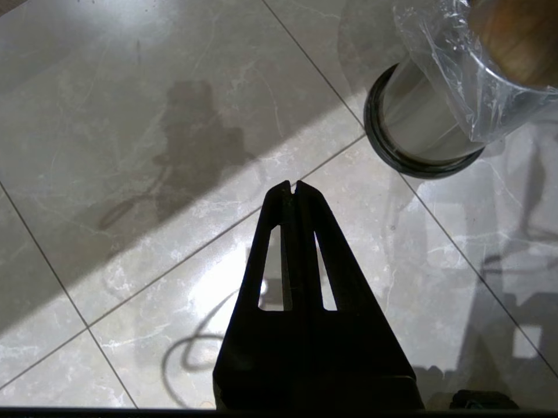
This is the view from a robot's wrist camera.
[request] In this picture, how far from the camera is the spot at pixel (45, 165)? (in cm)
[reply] 66.5cm
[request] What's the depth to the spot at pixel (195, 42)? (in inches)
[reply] 28.6in
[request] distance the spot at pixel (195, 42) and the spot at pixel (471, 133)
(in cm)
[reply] 54.8cm
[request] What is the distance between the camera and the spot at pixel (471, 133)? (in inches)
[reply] 15.6in
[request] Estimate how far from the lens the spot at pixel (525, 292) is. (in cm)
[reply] 66.4cm
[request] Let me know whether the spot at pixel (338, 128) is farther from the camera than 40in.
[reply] nope
